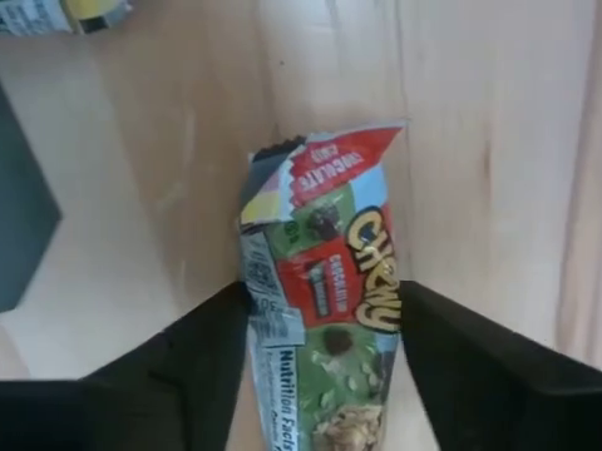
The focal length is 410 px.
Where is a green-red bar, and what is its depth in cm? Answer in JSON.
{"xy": [320, 327], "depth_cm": 9.5}
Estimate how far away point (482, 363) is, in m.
0.069
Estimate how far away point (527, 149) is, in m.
0.104
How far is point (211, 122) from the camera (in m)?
0.091
